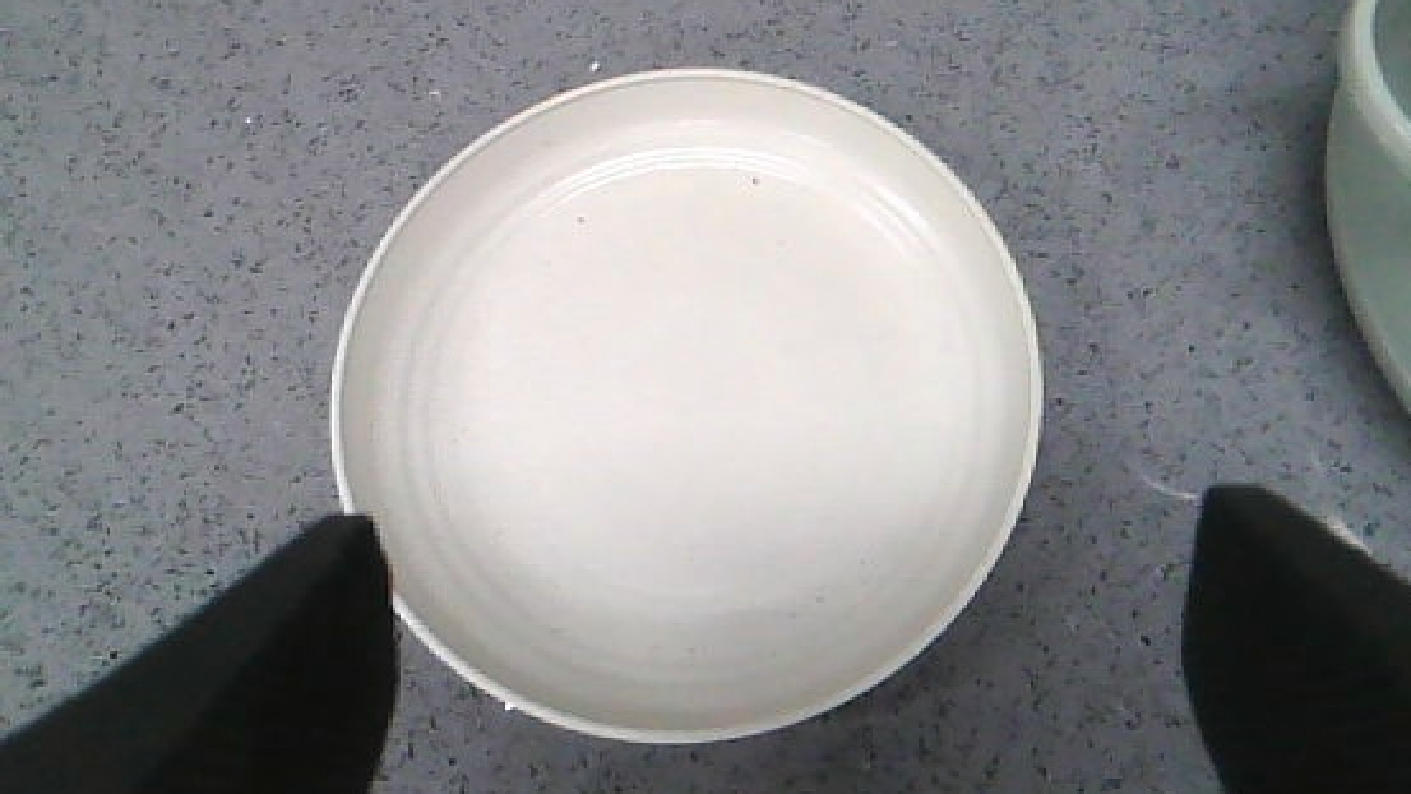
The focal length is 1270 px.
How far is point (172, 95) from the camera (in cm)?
42.2
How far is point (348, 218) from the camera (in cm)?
40.1
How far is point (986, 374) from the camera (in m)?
0.359
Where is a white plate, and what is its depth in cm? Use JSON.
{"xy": [690, 381], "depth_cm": 36.8}
